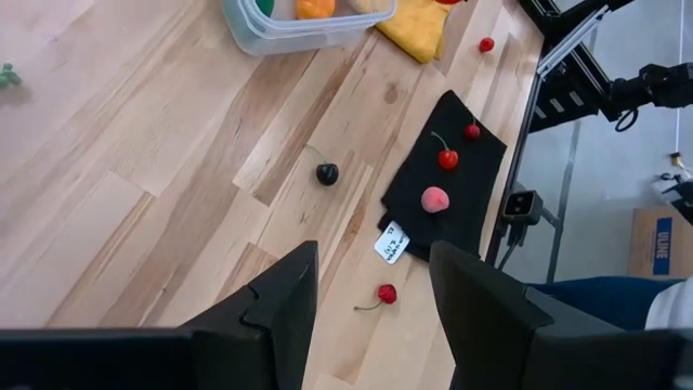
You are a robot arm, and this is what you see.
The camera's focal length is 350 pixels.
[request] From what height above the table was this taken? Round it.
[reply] 35 centimetres
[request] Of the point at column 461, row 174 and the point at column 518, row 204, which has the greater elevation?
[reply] The point at column 518, row 204
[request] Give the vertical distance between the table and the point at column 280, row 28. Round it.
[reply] 8 centimetres
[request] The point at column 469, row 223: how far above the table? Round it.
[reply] 2 centimetres
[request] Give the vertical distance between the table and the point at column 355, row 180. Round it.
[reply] 0 centimetres
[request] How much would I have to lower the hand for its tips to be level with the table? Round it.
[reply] 26 centimetres
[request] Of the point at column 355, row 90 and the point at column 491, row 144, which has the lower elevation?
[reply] The point at column 355, row 90
